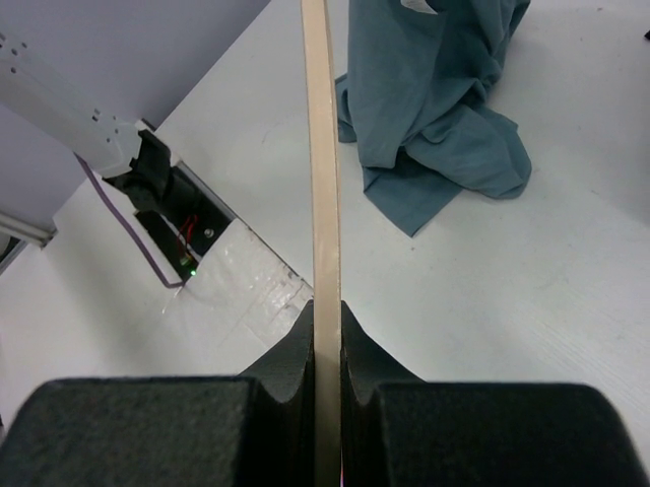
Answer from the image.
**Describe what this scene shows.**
A gripper with dark fingers is seen above a white surface, with a long, pale strip running down the middle of the view. A crumpled blue-green cloth lies near the top, and on the left a pale metal arm or post with holes in it meets a dark recess containing wires and a small green light. Clear tape or film covers part of the surface beside the recess.

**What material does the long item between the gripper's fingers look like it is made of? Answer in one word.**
Wood

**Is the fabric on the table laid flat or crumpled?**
Crumpled

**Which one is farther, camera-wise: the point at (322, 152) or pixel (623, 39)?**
pixel (623, 39)

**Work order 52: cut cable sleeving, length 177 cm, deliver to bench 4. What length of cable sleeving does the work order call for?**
The work order calls for 177 cm of cable sleeving.

